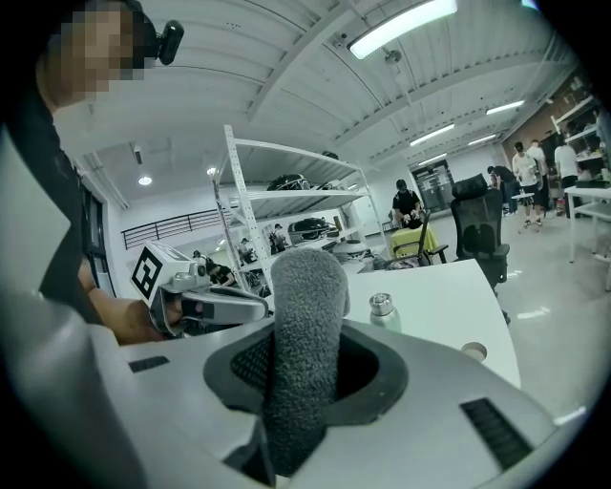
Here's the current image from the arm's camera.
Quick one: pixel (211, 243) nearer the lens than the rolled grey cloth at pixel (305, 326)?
No.

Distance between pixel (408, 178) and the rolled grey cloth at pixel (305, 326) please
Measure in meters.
Approx. 6.496 meters.

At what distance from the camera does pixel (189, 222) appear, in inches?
Approx. 209.2 inches.

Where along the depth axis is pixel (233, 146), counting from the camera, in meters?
Approx. 0.769 meters.

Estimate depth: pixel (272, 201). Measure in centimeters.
Approx. 107.7 centimeters.

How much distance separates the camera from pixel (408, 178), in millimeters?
Approx. 4596 millimeters.

